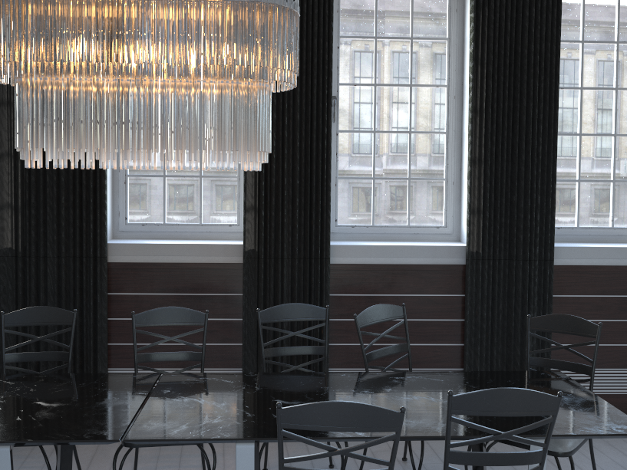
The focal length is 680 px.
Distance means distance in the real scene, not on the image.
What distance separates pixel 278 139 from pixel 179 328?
57.7 inches

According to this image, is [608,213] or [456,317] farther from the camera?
[608,213]

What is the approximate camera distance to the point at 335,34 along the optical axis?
4.92m

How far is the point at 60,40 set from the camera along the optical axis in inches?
105

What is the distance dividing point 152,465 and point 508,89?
3314 millimetres

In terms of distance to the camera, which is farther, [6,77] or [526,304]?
[526,304]

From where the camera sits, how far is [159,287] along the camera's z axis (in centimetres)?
469

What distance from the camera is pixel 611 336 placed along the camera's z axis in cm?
482

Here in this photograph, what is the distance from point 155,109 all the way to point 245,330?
2.30 metres

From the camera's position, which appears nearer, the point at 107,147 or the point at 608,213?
the point at 107,147

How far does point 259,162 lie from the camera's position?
2.84 metres

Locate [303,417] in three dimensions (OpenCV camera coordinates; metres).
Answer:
(-0.03, 0.57, 2.15)

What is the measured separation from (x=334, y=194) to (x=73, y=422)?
278cm

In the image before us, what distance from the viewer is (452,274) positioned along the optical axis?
4749 mm

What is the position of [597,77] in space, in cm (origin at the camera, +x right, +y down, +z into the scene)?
(212, -118, 504)

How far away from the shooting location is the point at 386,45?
4.97 metres

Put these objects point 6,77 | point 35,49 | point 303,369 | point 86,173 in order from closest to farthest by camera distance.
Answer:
point 35,49 < point 6,77 < point 303,369 < point 86,173

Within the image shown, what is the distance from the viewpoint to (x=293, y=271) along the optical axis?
183 inches

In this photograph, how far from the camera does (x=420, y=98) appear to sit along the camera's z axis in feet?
16.4

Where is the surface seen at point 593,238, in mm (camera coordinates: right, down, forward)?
(2108, 28, 5109)

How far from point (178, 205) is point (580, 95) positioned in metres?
3.10

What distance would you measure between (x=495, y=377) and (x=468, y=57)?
8.16 feet

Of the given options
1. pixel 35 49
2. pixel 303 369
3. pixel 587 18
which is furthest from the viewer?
pixel 587 18
